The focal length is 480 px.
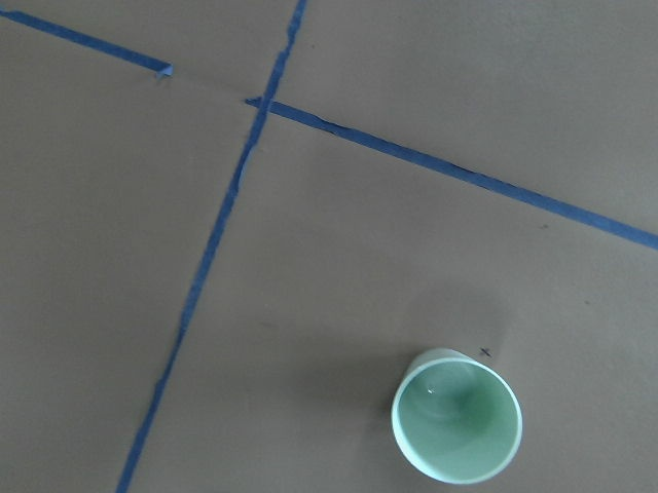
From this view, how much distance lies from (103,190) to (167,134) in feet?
0.25

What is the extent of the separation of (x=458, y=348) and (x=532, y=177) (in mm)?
144

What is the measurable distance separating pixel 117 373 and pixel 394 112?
12.64 inches

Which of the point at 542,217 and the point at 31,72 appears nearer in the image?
the point at 542,217

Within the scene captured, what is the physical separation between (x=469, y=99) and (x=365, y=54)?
91 millimetres

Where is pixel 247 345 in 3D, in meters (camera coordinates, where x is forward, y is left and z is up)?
(0.394, 0.069, -0.084)

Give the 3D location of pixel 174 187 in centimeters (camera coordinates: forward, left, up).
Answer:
(40.6, 13.3, 4.9)

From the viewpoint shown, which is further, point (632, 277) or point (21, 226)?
point (21, 226)

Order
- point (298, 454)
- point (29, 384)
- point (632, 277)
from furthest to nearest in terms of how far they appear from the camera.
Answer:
point (29, 384)
point (298, 454)
point (632, 277)

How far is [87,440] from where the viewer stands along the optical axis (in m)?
0.41

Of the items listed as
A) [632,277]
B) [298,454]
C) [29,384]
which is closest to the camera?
[632,277]

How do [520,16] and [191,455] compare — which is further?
[191,455]

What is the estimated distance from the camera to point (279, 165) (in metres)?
0.39

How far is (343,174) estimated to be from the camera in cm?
38.6

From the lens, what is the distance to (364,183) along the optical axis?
38.3 cm

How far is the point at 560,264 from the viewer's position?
0.36m

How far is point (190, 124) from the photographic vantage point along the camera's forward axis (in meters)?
0.41

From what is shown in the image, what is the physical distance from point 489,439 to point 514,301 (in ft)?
0.35

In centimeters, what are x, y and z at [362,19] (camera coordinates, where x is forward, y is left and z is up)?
(38.6, -2.6, 18.4)

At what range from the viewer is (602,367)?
35.6cm

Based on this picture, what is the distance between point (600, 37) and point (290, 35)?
0.24 meters

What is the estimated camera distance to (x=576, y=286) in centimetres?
36.0

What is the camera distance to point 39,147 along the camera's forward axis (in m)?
0.42
